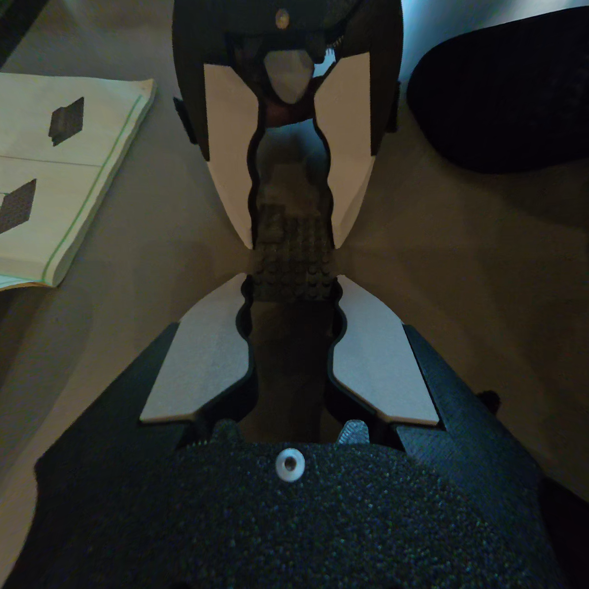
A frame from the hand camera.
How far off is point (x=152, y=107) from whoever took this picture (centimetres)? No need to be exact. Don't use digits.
twenty-two centimetres
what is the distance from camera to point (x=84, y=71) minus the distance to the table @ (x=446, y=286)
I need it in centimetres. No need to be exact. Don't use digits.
nine centimetres
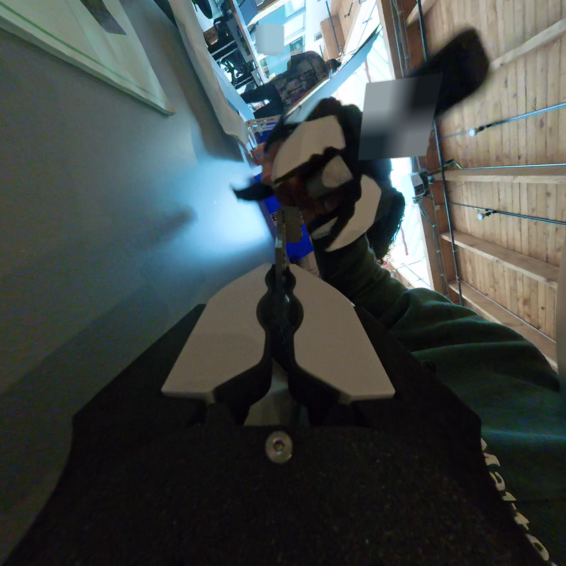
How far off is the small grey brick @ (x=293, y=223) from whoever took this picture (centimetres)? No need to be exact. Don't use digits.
fifteen centimetres
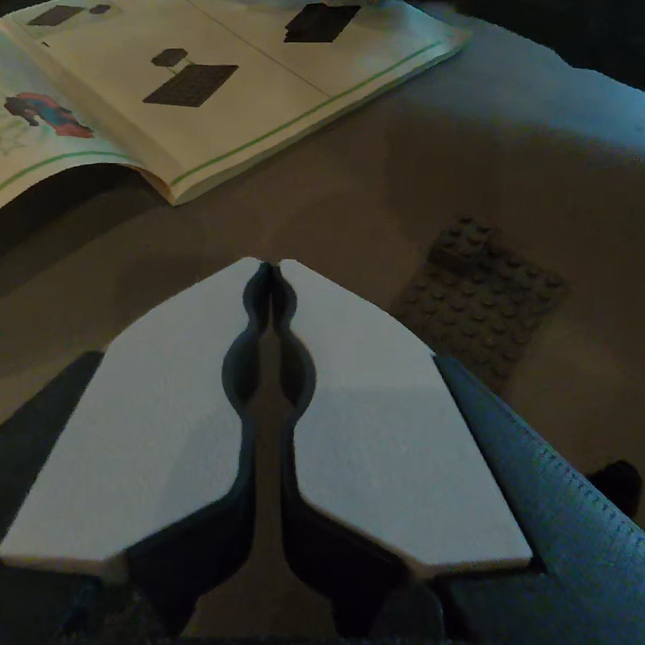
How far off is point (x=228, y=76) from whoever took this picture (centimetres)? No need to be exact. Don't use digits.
twenty-eight centimetres
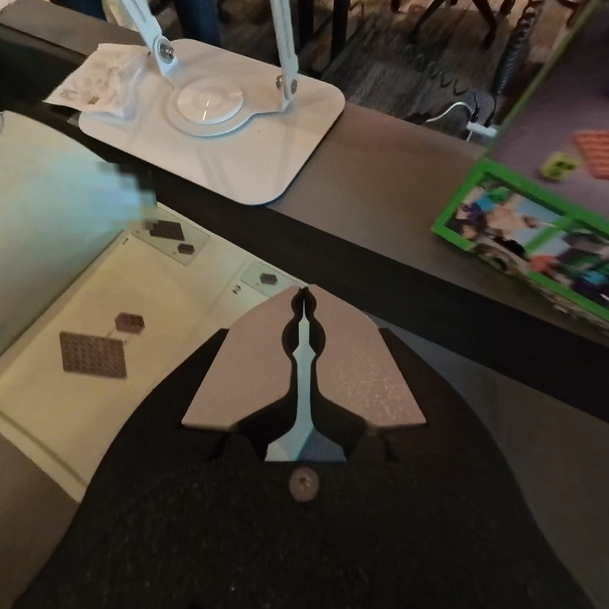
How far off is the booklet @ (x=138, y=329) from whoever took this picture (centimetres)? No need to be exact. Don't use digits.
seventeen centimetres
